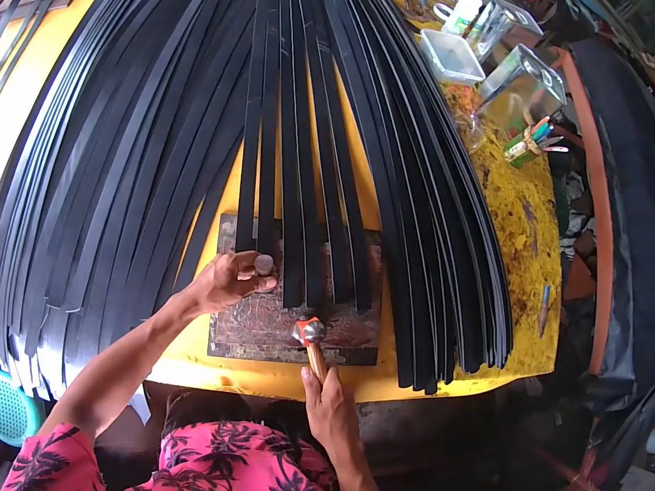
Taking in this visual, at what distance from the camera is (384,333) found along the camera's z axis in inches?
23.58

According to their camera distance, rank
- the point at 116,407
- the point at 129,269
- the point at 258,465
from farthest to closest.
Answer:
the point at 129,269
the point at 258,465
the point at 116,407

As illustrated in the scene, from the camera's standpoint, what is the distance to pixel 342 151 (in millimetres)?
649

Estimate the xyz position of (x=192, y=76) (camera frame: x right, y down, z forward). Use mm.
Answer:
(-263, -359, 594)

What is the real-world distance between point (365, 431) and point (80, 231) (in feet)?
4.419

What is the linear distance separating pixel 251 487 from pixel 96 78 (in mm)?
816

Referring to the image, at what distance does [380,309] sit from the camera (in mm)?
586

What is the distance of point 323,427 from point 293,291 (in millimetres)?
224

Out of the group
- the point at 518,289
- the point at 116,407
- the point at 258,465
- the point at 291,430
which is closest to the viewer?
the point at 116,407

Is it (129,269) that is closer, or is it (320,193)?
(129,269)

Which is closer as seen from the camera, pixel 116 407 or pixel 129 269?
pixel 116 407

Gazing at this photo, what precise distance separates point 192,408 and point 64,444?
0.439 m

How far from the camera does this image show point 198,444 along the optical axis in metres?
0.448

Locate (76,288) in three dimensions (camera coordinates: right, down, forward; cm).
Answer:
(-42.8, 7.4, 45.6)

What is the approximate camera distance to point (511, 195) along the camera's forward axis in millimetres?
763

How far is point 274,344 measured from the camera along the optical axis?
0.537 metres

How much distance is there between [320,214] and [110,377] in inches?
16.87

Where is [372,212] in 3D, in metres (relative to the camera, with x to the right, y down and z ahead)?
(0.086, -0.062, 0.629)

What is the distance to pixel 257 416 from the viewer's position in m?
0.590

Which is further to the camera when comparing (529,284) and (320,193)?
(529,284)

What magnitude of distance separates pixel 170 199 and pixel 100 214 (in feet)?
0.447

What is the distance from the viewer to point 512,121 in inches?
30.68

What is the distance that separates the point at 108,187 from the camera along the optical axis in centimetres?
50.4
